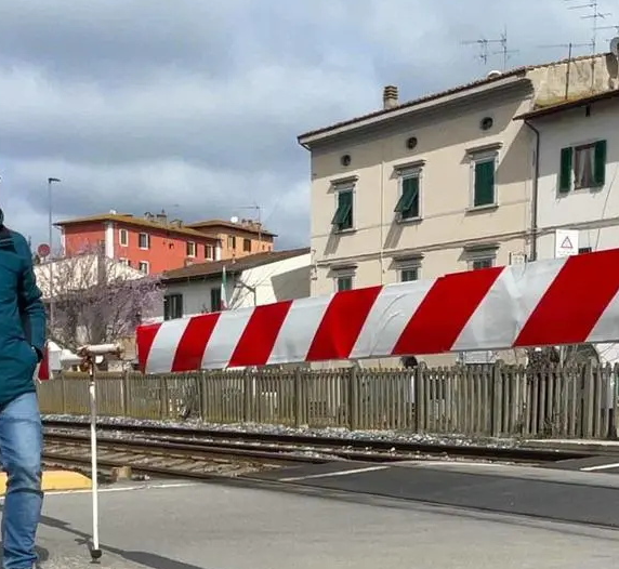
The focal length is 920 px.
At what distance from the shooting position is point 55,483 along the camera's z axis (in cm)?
801

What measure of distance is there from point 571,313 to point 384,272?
25262 mm

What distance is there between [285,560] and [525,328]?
578 cm

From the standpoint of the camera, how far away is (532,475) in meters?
9.04

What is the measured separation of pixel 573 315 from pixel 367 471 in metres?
2.69

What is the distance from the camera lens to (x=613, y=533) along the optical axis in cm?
592

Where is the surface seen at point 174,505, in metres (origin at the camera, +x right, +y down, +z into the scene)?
(-1.05, 1.72, 7.12)

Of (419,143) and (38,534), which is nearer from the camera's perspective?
(38,534)

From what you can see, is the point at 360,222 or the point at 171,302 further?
the point at 171,302

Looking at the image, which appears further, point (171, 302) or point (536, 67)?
point (171, 302)

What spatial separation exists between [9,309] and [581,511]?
4642mm

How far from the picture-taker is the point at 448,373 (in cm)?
1716

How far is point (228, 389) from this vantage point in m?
22.2

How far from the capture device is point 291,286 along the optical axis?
47.4 metres

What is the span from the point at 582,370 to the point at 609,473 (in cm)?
626

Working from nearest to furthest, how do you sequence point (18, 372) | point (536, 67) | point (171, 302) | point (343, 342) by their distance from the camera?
point (18, 372) < point (343, 342) < point (536, 67) < point (171, 302)

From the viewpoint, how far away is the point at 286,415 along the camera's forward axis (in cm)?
2051

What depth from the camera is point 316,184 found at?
125ft

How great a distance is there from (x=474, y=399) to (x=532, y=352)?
296 cm

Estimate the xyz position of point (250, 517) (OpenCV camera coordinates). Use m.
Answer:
(-0.42, 1.66, 6.53)

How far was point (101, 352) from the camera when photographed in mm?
5289

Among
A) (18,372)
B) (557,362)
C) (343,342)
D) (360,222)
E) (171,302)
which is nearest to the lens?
(18,372)

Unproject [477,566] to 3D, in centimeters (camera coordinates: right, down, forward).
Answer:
(88, 147, 483)
